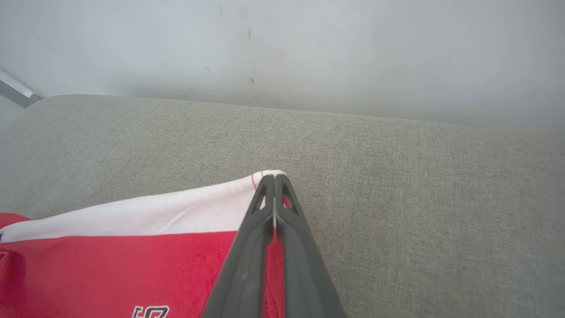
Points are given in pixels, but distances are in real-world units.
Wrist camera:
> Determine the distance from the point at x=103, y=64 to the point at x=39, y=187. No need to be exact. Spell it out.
Forty-two centimetres
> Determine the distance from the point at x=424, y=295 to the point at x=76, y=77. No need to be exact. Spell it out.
Eighty-nine centimetres
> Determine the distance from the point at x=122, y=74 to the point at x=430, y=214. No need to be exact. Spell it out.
Sixty-nine centimetres
